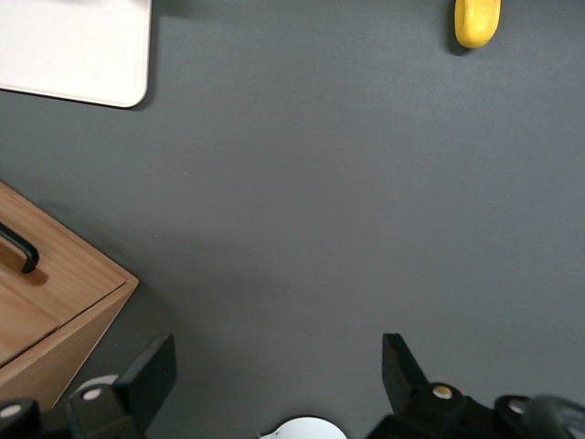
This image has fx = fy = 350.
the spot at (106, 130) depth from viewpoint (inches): 20.5
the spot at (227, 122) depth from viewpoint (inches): 20.1
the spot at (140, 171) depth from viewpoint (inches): 20.9
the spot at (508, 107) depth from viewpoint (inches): 19.3
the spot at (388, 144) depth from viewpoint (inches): 20.0
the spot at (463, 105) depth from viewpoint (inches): 19.4
